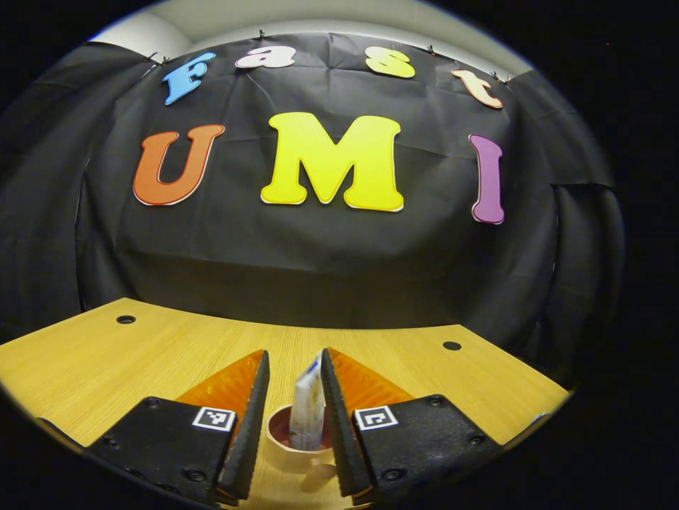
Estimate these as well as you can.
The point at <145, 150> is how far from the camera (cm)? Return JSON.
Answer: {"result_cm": 43.4}
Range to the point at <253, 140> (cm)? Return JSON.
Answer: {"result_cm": 49.5}
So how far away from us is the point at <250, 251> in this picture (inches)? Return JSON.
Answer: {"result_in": 20.2}
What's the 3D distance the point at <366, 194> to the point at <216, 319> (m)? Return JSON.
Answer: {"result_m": 0.531}
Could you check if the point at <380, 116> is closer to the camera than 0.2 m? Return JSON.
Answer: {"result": false}
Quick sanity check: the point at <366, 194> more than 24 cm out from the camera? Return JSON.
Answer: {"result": true}
